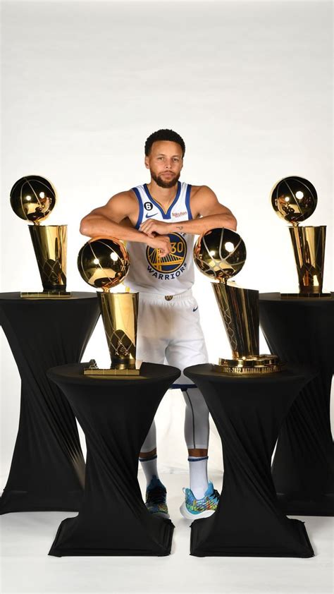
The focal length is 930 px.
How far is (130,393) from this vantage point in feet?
10.2

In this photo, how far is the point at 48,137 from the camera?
5.46m

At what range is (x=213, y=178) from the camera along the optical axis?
5.39m

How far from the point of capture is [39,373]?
3783mm

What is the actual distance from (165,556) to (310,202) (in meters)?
1.62

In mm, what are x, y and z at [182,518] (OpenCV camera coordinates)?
(60, 880, 3689)

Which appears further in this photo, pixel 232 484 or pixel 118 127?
pixel 118 127

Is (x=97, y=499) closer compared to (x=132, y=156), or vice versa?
(x=97, y=499)

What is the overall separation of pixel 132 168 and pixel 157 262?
1.77 metres

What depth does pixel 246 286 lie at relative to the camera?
17.9ft

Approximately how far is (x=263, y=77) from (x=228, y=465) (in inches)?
112

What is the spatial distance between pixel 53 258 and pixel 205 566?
1.46 metres

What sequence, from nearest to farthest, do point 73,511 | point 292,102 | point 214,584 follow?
point 214,584
point 73,511
point 292,102

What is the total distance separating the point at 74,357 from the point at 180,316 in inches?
18.3

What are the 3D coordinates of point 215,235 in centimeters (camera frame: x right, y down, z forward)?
(17, -22, 326)

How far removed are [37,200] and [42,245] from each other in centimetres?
19

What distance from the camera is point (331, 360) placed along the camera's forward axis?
375 cm

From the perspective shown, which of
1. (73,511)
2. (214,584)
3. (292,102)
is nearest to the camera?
(214,584)

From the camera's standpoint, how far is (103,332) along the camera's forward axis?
5.43m

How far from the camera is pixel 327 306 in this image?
3.63 meters

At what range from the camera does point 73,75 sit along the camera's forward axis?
215 inches

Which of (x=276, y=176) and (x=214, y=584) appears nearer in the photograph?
(x=214, y=584)

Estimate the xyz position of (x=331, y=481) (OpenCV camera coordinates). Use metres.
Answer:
(0.67, 0.75, 3.79)
